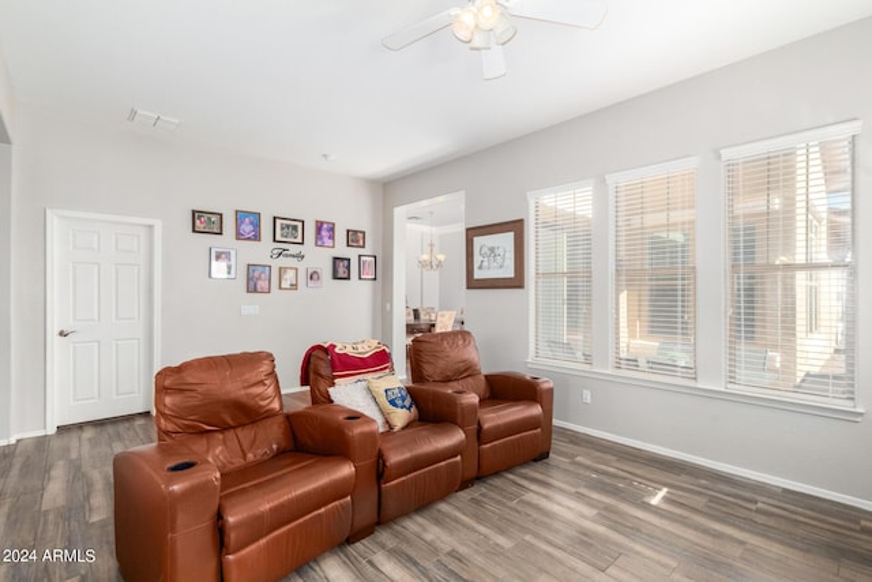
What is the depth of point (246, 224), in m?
5.184
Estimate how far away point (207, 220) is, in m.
4.902
